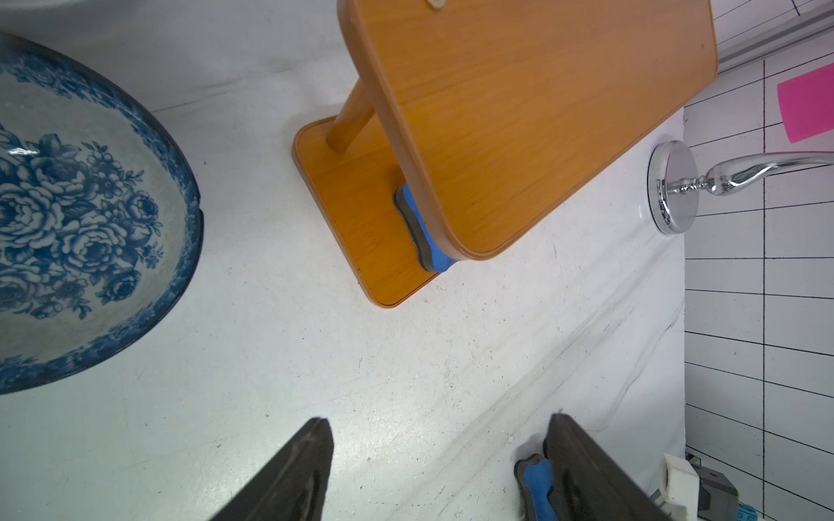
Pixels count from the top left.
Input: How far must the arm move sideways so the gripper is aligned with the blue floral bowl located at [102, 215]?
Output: left by 16.5 cm
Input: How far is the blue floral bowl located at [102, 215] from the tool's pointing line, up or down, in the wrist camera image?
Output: up by 4.1 cm
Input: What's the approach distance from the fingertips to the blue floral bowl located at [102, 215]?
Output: 7.9 cm
